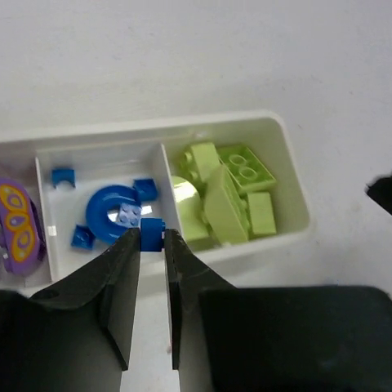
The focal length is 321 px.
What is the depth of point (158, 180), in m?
0.248
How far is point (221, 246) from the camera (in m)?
0.223
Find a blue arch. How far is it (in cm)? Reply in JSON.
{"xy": [95, 214], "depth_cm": 22.7}
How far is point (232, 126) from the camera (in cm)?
23.3
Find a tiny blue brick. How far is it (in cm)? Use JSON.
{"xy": [152, 235], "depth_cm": 14.8}
